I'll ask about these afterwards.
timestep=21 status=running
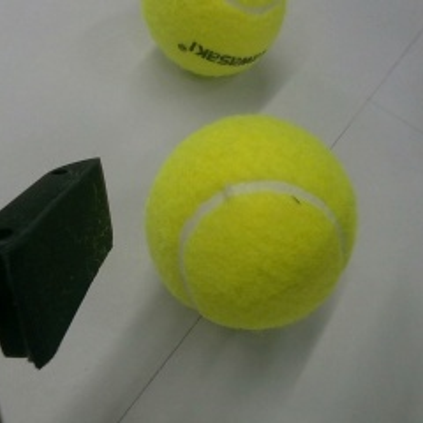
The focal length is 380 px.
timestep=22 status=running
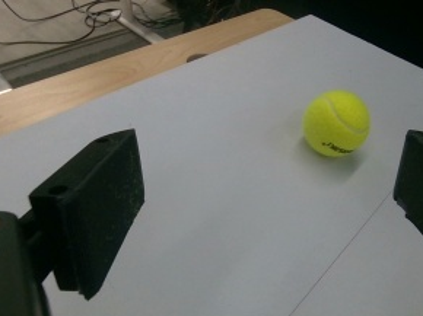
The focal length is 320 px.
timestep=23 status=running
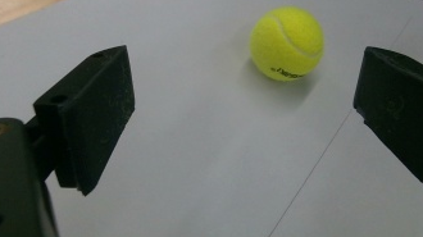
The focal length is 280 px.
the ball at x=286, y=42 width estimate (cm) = 6.4
